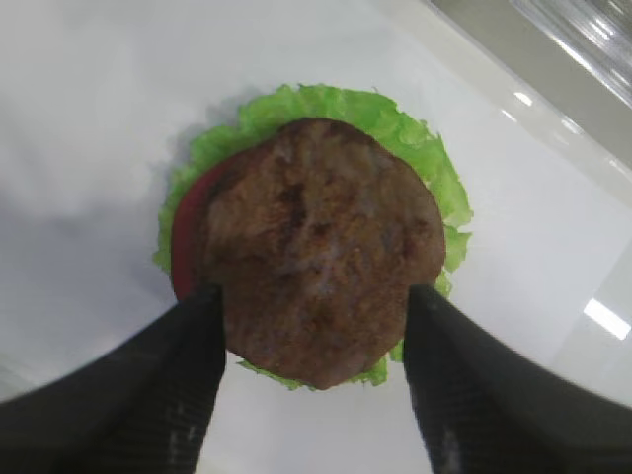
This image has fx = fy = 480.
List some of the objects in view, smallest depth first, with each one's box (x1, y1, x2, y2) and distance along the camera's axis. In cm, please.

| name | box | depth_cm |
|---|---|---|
| brown burger patty | [195, 118, 445, 389] | 16.6 |
| red tomato slice | [171, 159, 231, 300] | 17.3 |
| green lettuce leaf | [153, 85, 472, 385] | 18.4 |

